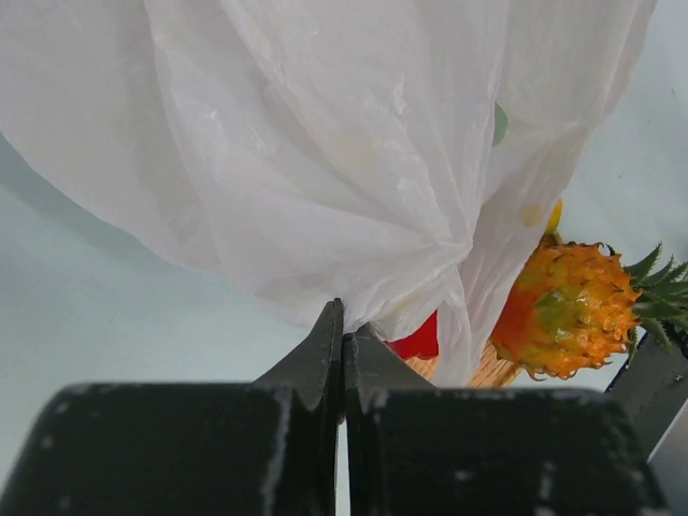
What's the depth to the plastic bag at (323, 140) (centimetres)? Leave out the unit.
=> 17.4
